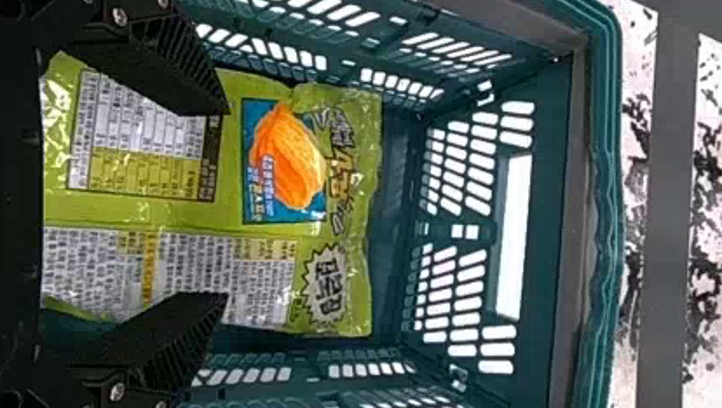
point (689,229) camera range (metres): 1.75
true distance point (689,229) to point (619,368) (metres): 0.76
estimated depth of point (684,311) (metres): 1.72
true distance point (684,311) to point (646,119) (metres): 0.90
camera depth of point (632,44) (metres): 1.60
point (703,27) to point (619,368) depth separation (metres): 0.27
